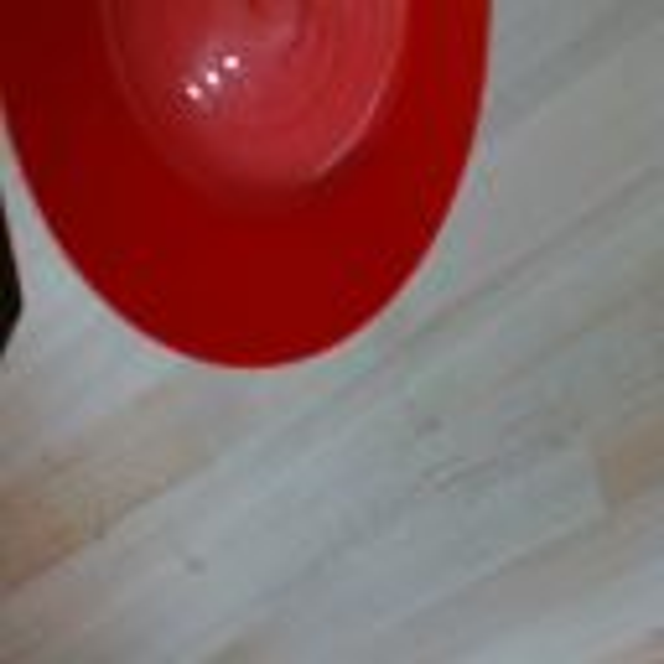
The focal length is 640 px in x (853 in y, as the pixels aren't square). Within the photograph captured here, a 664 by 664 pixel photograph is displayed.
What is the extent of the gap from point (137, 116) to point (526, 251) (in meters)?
0.13

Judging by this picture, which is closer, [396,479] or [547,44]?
[547,44]

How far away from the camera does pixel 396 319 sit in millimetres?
228

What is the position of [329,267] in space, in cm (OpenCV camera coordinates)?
(-0.1, -1.4, 18.9)

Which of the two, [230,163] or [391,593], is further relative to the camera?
[391,593]

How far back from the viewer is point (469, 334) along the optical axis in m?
0.23

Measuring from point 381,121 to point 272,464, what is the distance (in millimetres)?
112

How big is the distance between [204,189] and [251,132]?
2.0 cm

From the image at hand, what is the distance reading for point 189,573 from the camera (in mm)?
275

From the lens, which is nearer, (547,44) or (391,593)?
(547,44)

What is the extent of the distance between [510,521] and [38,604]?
20.3cm

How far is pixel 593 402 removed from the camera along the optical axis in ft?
0.81

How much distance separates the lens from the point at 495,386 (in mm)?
243

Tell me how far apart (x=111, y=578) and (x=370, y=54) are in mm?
194

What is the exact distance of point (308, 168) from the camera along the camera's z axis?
0.20 meters

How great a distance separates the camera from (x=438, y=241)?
217 mm

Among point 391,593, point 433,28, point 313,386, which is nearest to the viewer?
point 433,28

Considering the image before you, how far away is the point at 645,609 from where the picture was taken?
29.9 centimetres

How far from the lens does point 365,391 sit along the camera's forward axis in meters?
0.24

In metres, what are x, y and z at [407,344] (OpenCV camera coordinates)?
(0.027, 0.004, 0.233)

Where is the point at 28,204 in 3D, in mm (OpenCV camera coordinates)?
(-96, -30, 204)

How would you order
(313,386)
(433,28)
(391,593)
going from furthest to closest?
1. (391,593)
2. (313,386)
3. (433,28)

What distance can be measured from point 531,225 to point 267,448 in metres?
0.12
